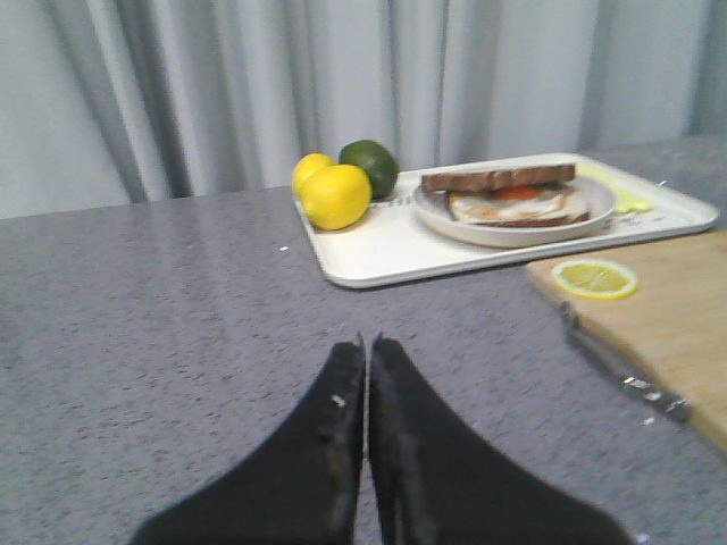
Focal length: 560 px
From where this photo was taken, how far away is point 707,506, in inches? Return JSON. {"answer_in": 9.9}
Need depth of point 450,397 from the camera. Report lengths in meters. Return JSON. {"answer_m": 0.328}
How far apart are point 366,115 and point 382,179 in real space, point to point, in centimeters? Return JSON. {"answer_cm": 13.4}
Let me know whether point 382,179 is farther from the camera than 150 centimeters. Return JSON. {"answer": false}
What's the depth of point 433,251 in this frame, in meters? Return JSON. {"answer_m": 0.514}
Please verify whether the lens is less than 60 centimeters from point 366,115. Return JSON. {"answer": false}
